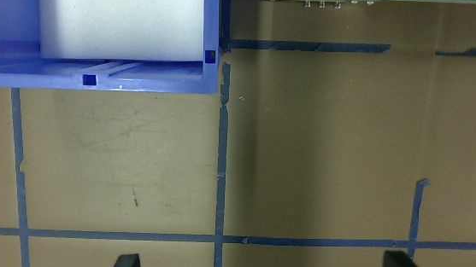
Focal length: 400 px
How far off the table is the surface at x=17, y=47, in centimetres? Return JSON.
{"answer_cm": 7.5}
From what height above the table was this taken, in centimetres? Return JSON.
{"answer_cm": 44.6}
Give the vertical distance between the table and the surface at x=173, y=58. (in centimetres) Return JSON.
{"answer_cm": 3.1}
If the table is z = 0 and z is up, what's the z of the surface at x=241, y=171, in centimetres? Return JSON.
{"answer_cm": 0.0}
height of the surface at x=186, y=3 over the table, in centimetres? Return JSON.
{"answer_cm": 2.8}
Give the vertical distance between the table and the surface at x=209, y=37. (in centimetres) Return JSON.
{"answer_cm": 13.2}
